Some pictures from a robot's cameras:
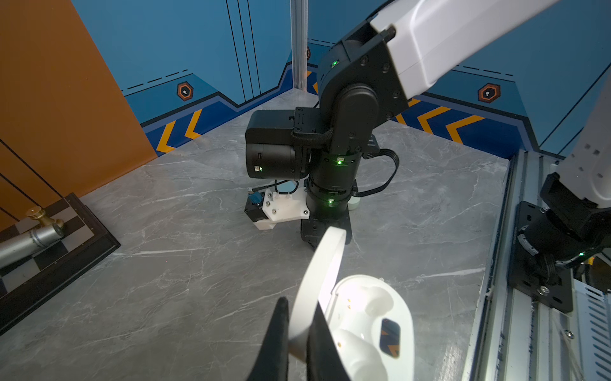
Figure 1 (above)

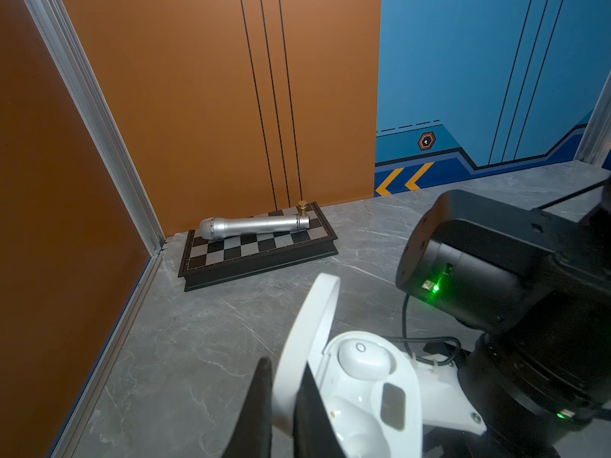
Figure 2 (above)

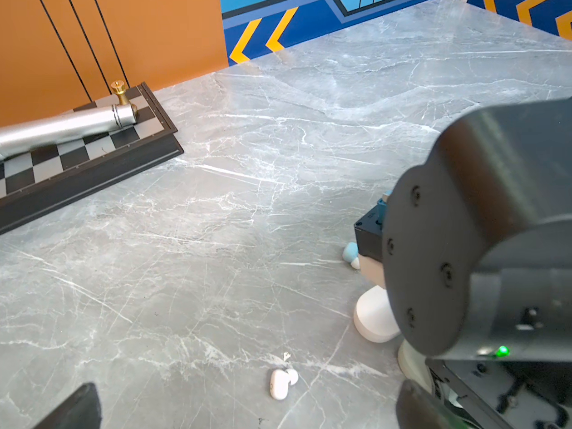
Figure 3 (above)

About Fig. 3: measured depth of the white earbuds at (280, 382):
0.251 m
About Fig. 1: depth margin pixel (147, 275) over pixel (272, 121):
0.127 m
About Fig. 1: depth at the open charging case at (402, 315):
0.104 m
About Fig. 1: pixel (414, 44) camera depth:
0.149 m
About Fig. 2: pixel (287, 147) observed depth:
0.631 m
